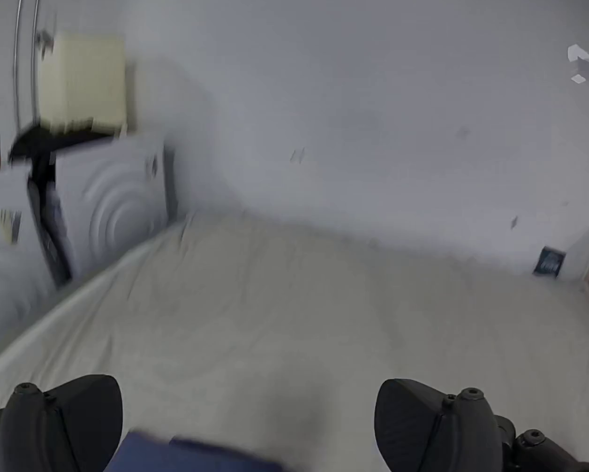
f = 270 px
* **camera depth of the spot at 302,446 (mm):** 330
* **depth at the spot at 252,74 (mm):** 895
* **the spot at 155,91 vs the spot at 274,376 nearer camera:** spot at 274,376
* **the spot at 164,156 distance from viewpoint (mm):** 1010
